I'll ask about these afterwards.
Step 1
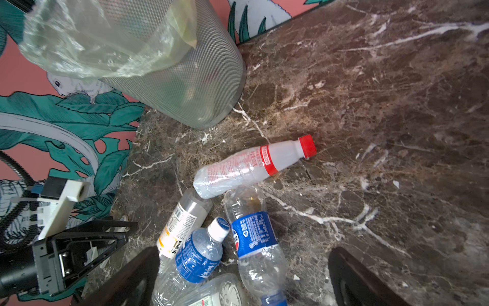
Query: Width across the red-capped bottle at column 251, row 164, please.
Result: Roughly 5 cm.
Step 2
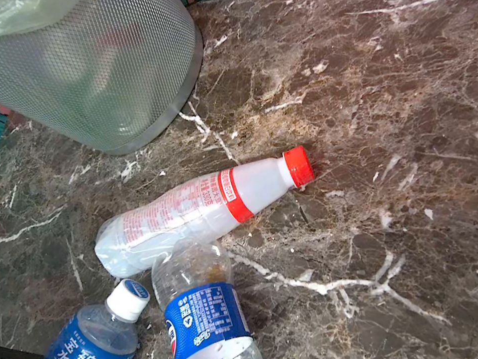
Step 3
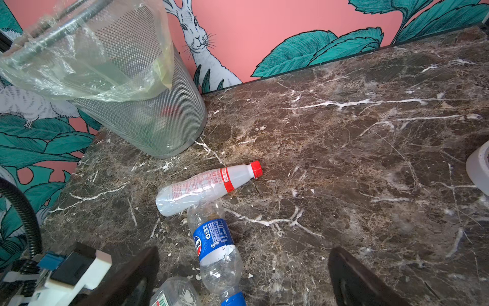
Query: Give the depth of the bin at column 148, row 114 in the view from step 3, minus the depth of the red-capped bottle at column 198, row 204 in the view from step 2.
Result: 6 cm.
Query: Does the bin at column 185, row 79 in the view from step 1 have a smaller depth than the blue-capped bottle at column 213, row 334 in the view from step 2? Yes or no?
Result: No.
